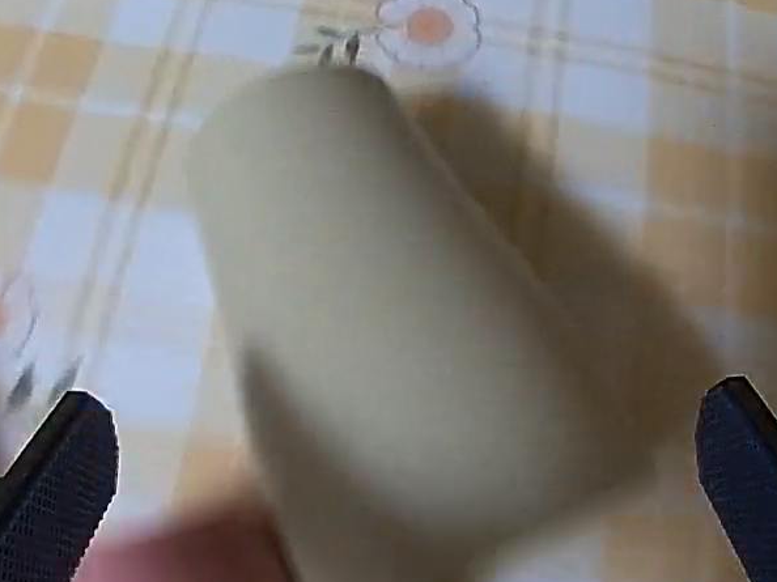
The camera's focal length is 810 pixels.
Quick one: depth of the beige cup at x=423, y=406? 130 millimetres
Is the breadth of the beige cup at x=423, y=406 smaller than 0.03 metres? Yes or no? no
